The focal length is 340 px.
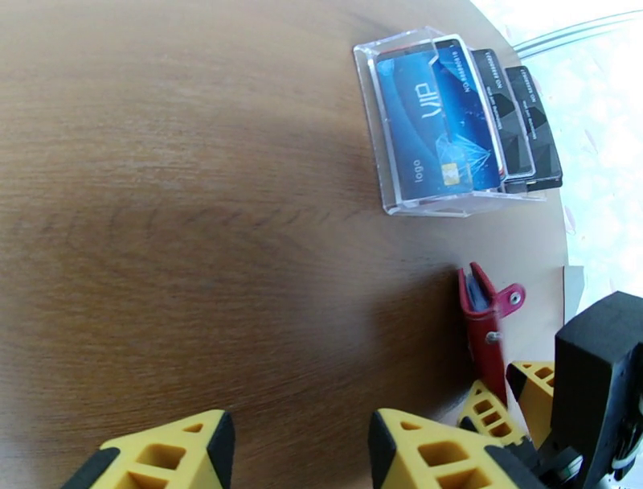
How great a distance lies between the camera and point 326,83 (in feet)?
0.511

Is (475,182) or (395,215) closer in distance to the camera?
(475,182)

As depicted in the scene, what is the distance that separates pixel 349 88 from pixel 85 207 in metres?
0.140

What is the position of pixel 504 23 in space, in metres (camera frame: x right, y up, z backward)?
(0.425, 0.494, -0.489)

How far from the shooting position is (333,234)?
0.486ft

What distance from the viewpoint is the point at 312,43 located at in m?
0.153

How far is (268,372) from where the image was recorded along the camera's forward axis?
0.124 m

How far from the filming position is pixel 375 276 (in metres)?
0.162

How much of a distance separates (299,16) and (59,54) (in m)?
0.124

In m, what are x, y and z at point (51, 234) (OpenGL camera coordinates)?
(-0.080, 0.006, -0.082)

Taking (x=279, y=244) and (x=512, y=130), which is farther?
(x=512, y=130)

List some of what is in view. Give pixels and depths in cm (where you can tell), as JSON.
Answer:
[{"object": "clear rack", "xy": [386, 185]}, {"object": "clear stand", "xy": [402, 201]}, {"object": "credit cards", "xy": [450, 121], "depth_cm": 15.5}]

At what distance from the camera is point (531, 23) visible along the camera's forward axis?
46.5cm

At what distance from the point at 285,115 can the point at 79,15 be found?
107 mm

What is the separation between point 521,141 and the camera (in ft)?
0.515

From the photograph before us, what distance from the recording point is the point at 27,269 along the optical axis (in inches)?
3.02

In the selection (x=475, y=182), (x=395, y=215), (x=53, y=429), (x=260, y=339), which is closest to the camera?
(x=53, y=429)

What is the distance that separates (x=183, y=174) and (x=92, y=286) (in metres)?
0.049
